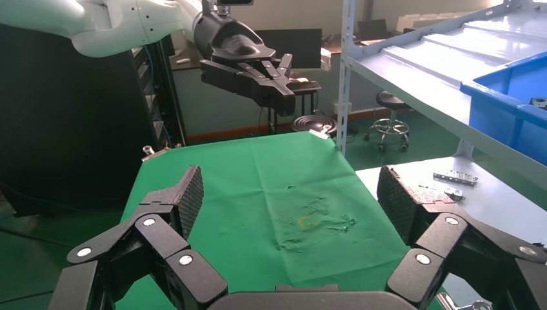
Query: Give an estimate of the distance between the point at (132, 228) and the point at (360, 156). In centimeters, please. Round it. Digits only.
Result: 254
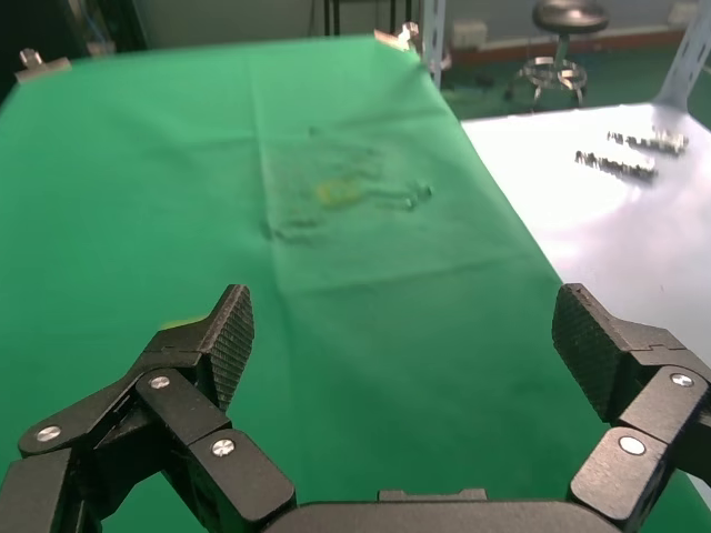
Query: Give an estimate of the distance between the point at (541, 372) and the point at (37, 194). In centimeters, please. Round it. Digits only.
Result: 55
